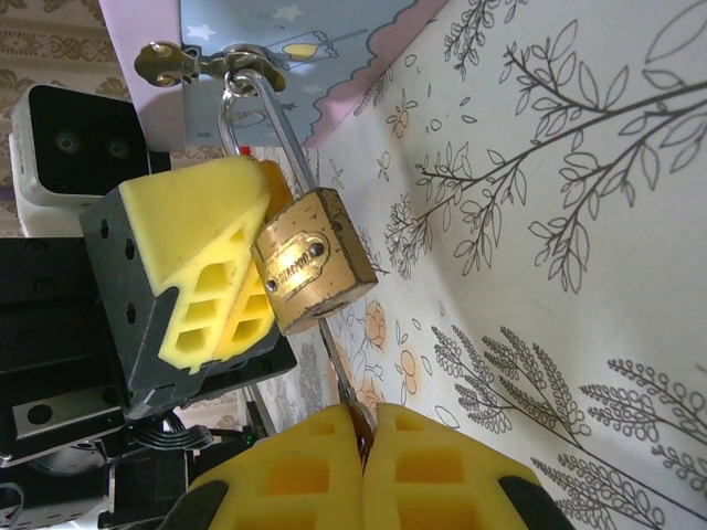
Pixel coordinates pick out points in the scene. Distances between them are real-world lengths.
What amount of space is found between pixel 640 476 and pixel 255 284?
3.91 inches

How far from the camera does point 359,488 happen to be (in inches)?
2.40

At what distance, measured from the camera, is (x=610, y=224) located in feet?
0.216

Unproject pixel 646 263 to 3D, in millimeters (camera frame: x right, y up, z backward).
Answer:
(41, 0, -61)

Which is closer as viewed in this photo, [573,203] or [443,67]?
[573,203]

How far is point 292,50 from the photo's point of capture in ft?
0.373

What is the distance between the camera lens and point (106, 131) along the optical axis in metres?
0.171

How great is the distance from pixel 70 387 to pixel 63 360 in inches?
0.40

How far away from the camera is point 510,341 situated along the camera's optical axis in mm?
89

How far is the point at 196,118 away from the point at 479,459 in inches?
5.39

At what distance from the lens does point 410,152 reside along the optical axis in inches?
4.84

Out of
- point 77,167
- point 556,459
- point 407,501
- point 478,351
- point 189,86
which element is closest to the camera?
point 407,501

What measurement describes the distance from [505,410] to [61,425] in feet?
0.422

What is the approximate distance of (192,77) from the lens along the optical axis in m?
0.118

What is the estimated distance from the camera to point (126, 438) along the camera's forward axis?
0.167 metres

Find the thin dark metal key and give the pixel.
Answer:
[338,370]

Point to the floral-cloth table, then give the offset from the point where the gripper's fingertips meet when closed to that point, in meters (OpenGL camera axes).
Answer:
(554, 221), offset (0.034, 0.043, 0.017)

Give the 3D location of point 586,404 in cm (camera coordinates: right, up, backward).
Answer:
(3.9, -2.4, -7.2)

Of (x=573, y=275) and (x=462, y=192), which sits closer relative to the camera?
(x=573, y=275)
